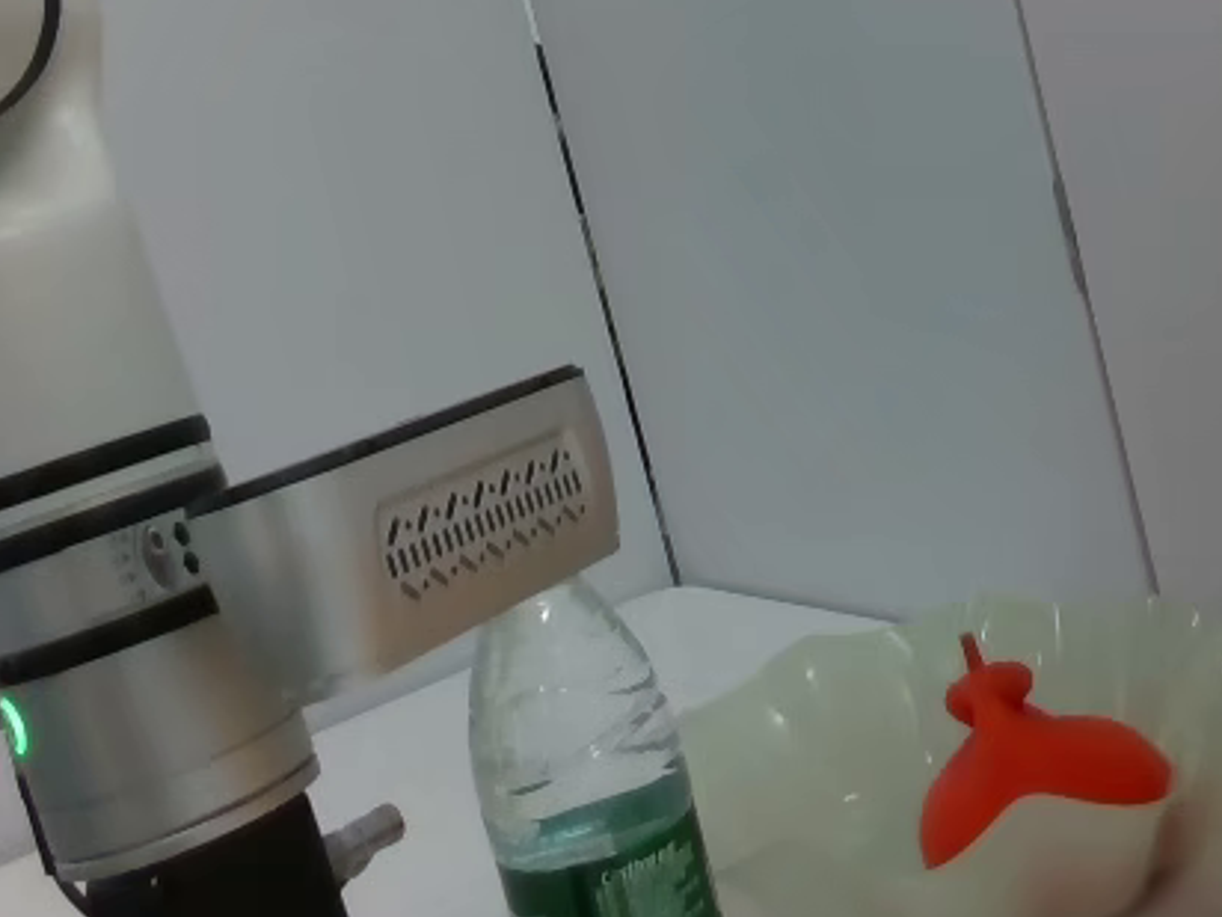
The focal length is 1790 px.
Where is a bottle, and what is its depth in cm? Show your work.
Location: (597, 784)
Endpoints: (482, 807), (684, 759)
Size in pixels = sqrt((684 - 482)**2 + (807 - 759)**2) = 208 px
Actual size ~ 6.0 cm
Depth = focal length * actual size / size in pixels = 1790 * 6.0 / 208 = 51.6 cm
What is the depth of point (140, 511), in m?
0.41
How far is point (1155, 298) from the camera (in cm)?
69.8
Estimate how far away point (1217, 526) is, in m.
0.70
